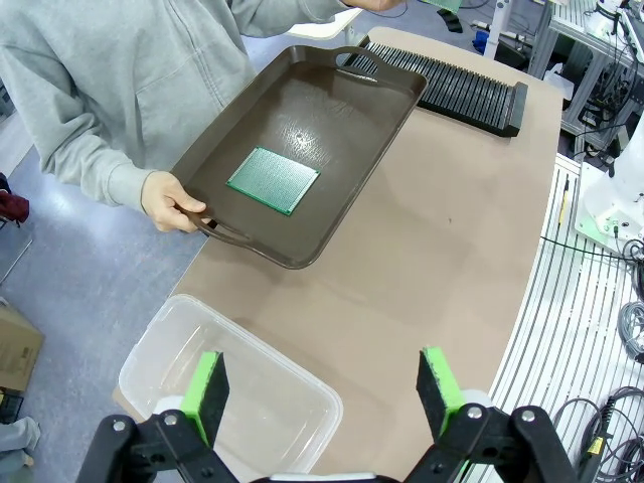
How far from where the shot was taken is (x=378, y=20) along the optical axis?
2359mm

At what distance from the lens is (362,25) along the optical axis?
91.83 inches

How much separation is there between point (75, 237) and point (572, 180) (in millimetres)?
2293

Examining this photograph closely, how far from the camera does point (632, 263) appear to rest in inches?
27.61

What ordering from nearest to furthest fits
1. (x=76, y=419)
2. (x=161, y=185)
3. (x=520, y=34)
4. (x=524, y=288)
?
(x=161, y=185)
(x=524, y=288)
(x=76, y=419)
(x=520, y=34)

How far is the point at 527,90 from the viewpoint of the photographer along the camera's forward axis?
802 mm

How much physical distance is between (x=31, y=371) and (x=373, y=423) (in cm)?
190.9

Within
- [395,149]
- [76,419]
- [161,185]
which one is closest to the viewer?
[161,185]

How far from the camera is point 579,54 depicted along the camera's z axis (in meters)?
1.643

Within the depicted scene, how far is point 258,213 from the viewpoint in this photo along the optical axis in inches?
21.01

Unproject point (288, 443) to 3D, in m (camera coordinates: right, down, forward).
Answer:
(-0.055, 0.318, 0.529)

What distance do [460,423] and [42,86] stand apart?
2.200 ft

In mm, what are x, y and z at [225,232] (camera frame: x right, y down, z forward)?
(-149, -21, 549)

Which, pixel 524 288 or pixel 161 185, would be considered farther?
pixel 524 288

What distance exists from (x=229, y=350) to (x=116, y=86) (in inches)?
19.79

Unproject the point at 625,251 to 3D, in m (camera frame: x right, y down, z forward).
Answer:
(0.791, 0.011, 0.712)

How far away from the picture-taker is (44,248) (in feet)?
5.724

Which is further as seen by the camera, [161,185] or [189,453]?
[161,185]

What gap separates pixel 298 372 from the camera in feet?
1.584

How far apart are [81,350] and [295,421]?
1507mm

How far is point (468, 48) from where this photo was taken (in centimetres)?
216.4

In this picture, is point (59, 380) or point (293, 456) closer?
point (293, 456)

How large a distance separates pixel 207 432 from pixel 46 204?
2525 millimetres
